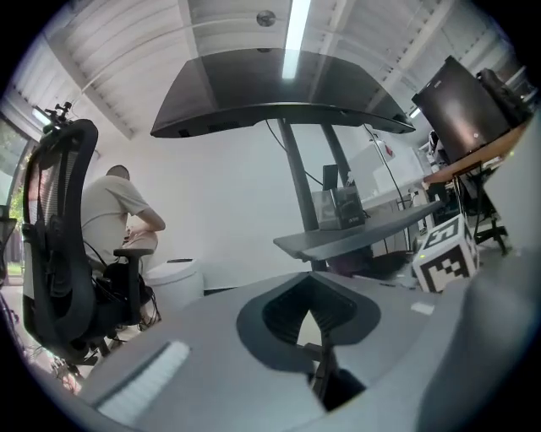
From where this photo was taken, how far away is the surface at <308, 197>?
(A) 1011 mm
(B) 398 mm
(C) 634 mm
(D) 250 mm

(B)

